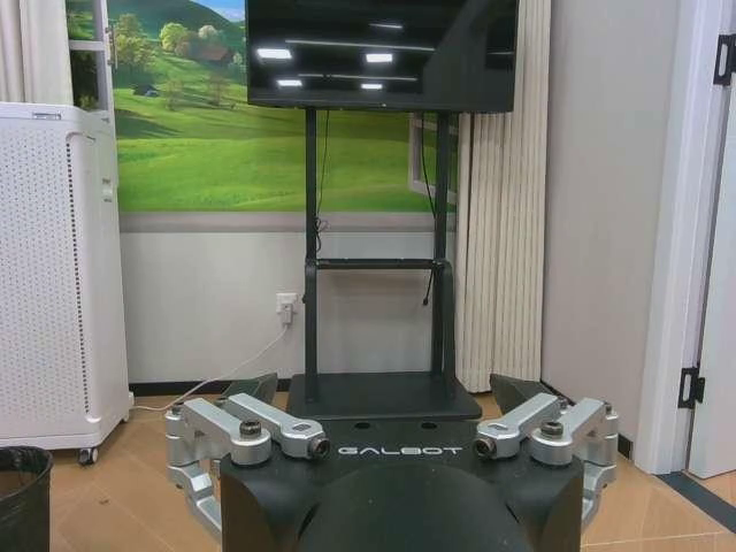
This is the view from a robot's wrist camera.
the trash bin at x=23, y=496 observed depth: 3 feet
point x=253, y=171 observed depth: 6 feet
point x=330, y=83 observed depth: 5 feet
